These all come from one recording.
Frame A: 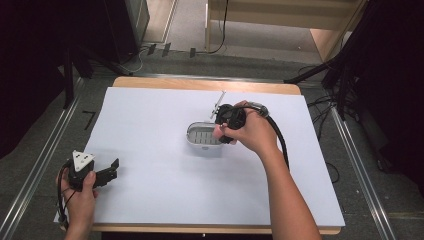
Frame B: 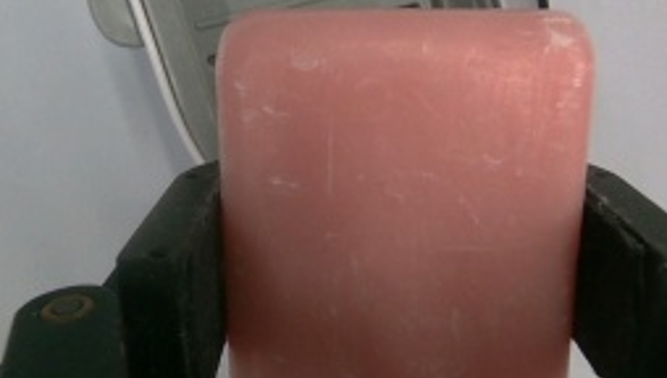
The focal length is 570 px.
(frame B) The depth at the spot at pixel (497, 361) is 82 mm.
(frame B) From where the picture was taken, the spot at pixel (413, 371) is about 82 mm away.
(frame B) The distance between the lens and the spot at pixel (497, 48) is 73 mm.
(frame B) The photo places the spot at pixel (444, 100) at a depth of 74 mm.
